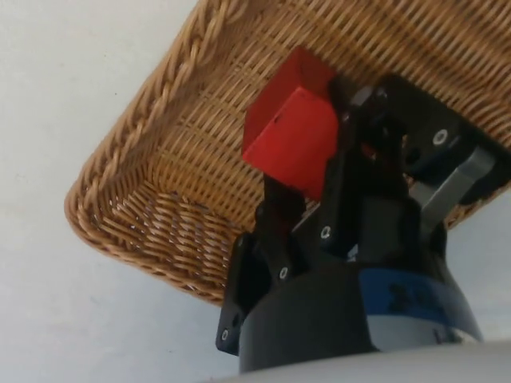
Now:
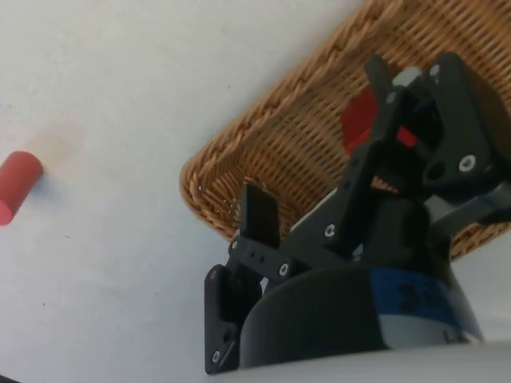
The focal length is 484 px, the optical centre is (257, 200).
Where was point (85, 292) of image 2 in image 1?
[31, 332]
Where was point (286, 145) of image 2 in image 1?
[195, 152]
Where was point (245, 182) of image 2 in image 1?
[160, 200]
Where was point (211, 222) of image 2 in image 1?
[117, 255]
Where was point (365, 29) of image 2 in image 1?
[222, 9]
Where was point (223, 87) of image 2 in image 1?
[108, 96]
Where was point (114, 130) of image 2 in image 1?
[2, 161]
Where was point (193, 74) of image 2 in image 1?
[69, 87]
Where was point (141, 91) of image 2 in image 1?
[17, 114]
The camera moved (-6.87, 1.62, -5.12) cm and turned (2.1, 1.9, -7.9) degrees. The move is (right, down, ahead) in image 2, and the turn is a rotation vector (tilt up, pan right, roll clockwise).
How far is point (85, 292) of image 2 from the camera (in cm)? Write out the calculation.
Match in image 1: (31, 332)
Lens distortion: small
Corrected for the turn = (31, 332) rotated by (-2.1, -1.9, 7.9) degrees = (-9, 319)
Disparity in x = -9 − 85 = -94 px
Pixels from centre = -9 − 257 = -266 px
Depth = (focal length × move right − pixels from centre × move ahead) ÷ disparity = (484 × (-6.87) − (-266) × (-5.12)) ÷ (-94) = (-3325.08 − 1361.92) ÷ (-94) = -4687 ÷ (-94) = 49.9 cm
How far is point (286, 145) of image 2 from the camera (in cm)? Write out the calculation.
Match in image 1: (195, 152)
Lens distortion: small
Corrected for the turn = (195, 152) rotated by (-2.1, -1.9, 7.9) degrees = (185, 160)
Disparity in x = 185 − 286 = -101 px
Pixels from centre = 185 − 257 = -72 px
Depth = (focal length × move right − pixels from centre × move ahead) ÷ disparity = (484 × (-6.87) − (-72) × (-5.12)) ÷ (-101) = (-3325.08 − 368.64) ÷ (-101) = -3693.72 ÷ (-101) = 36.6 cm
